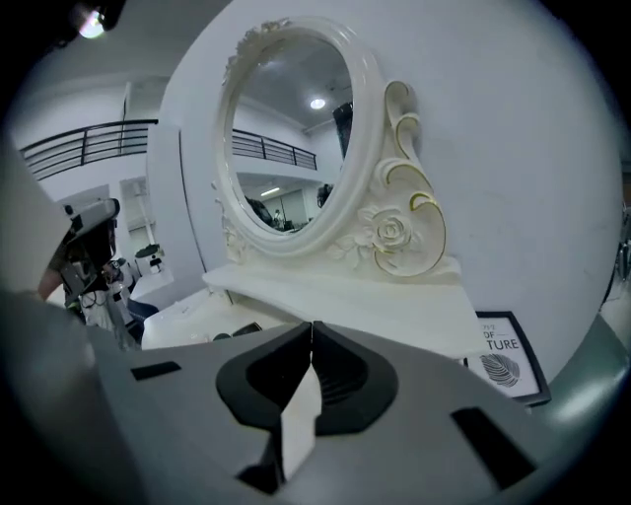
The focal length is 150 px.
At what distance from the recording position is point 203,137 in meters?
0.51

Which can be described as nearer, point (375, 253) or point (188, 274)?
point (375, 253)

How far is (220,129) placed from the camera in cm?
38.5

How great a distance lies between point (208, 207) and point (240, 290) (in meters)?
0.57

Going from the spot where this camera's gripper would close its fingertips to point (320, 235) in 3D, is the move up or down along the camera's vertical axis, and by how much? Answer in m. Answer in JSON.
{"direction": "up", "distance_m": 0.081}

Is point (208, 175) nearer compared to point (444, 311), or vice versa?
point (444, 311)

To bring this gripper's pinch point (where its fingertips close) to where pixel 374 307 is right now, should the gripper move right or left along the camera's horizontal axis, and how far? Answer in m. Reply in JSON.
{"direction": "right", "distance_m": 0.094}

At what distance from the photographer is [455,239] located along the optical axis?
191 millimetres

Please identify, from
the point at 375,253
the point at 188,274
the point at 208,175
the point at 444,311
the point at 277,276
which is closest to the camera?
the point at 444,311

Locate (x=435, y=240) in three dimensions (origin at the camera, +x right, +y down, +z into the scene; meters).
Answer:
(0.181, -0.015, 0.192)

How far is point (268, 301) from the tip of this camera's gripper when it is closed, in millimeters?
200

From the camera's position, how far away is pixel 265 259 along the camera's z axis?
43.1 centimetres

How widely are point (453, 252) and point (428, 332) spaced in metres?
0.15

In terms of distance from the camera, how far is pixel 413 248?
0.692 feet

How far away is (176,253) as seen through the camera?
0.82 meters

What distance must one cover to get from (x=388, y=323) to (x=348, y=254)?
0.14 metres

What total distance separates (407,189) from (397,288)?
6.35 inches

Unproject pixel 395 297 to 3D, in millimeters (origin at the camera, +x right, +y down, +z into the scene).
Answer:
(127, 76, 216)

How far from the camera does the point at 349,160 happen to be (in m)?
0.21

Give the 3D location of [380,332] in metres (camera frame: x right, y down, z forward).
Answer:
(0.078, 0.102, 0.162)

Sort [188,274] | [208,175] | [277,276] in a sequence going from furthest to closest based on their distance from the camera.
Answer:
1. [188,274]
2. [208,175]
3. [277,276]

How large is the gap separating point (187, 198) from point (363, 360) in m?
1.30

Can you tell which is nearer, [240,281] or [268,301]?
[268,301]

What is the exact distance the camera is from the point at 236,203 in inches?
17.56

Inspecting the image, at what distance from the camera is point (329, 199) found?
0.841 ft

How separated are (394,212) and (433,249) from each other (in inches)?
3.30

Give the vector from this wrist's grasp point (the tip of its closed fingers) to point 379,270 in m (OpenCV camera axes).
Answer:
(0.121, -0.015, 0.152)
